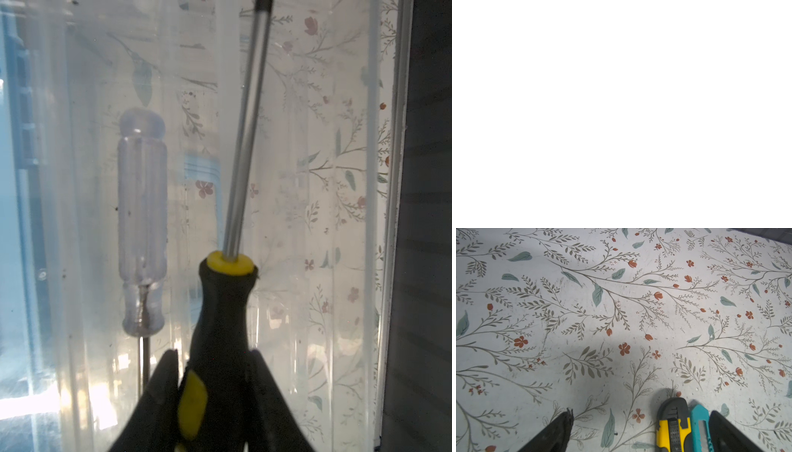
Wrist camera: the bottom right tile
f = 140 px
how far forward must the claw go to be level with the yellow-and-black utility knife @ (674, 432)
(Unit: millimetres)
It's 32 mm.
how far forward must the claw go to be level with the teal utility knife @ (699, 430)
(Unit: millimetres)
It's 45 mm.
How much left-right adjustment before the fingers are lined up with the yellow-and-black utility knife @ (674, 432) (millimetres)?
I'd say 39 mm to the right.
